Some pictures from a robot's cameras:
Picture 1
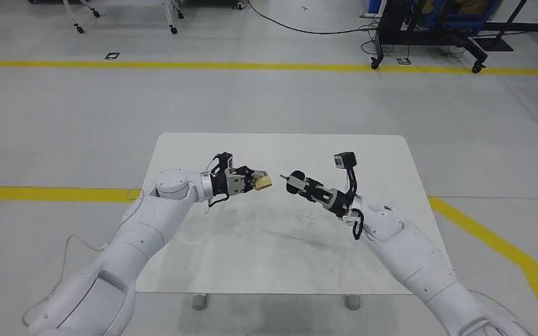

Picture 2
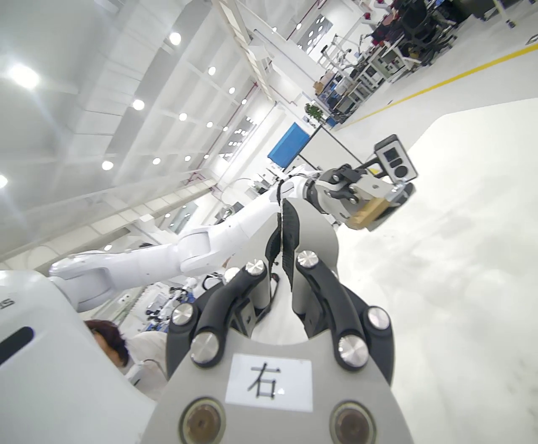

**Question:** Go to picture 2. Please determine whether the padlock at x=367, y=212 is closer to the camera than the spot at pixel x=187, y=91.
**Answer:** yes

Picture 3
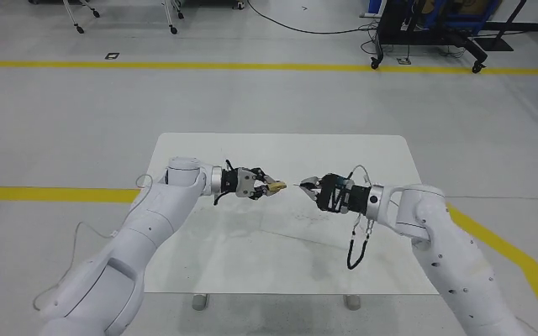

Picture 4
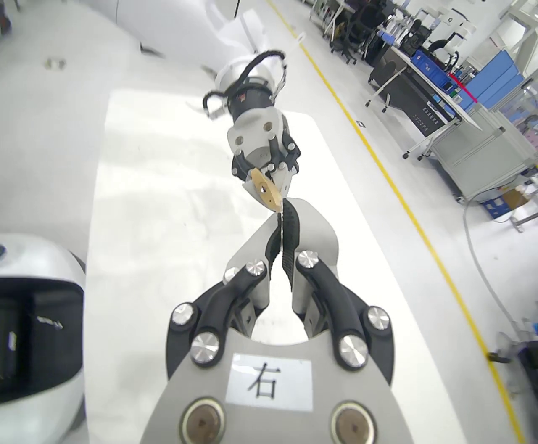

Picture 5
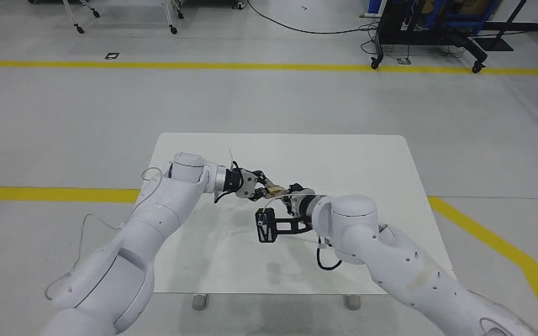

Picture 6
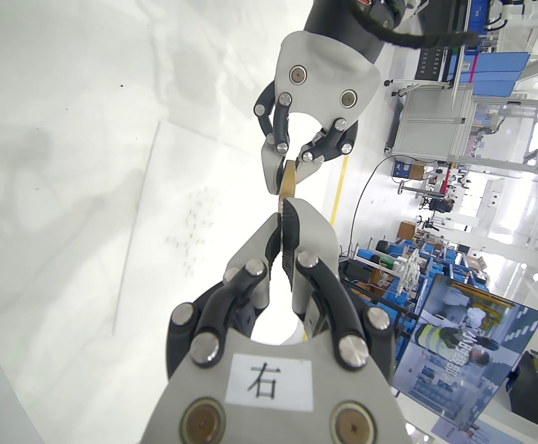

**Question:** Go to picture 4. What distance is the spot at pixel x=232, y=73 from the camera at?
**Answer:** approximately 0.24 metres

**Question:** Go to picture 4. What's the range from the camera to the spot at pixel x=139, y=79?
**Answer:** approximately 1.61 metres

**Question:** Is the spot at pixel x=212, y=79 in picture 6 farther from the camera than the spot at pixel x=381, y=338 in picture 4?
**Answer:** yes

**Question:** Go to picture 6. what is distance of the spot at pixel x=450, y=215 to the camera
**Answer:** approximately 5.96 metres

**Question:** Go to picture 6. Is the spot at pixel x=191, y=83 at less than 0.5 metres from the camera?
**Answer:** yes

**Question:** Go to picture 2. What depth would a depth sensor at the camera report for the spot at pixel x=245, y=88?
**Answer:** approximately 5.85 metres

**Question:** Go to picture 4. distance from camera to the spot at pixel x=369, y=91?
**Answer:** approximately 3.51 metres

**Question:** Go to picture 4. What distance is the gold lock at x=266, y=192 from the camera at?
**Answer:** approximately 0.20 metres

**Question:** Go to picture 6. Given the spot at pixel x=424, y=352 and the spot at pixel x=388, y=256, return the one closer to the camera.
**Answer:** the spot at pixel x=424, y=352

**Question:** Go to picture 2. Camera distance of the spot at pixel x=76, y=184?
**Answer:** approximately 3.06 metres

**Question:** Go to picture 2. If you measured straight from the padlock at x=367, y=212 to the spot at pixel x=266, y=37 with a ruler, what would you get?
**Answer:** approximately 5.79 metres

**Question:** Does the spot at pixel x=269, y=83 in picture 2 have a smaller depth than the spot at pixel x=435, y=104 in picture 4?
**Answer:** no

